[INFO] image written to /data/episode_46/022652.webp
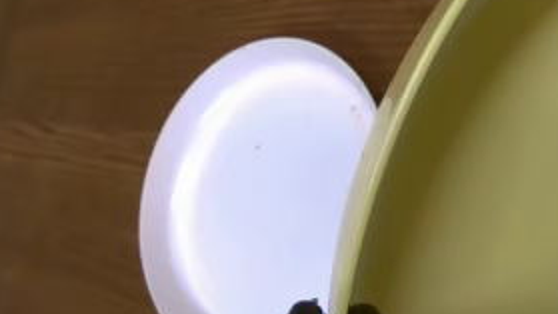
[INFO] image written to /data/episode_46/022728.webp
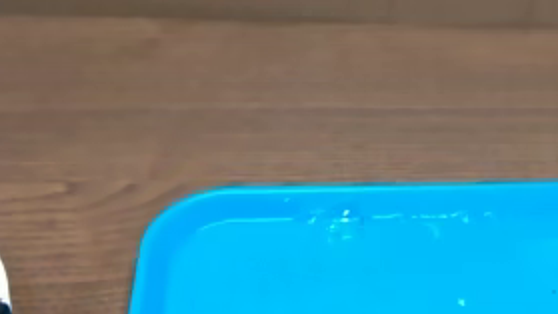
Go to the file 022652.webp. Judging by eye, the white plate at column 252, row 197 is 39.4 cm from the camera.
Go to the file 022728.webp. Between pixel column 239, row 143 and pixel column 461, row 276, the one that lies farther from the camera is pixel column 239, row 143.
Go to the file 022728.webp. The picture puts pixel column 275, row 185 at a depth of 40.1 cm.
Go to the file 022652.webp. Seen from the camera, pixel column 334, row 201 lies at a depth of 35.4 cm.
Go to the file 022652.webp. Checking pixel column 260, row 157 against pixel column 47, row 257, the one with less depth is pixel column 260, row 157.
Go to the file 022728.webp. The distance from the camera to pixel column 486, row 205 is 37.9 cm.
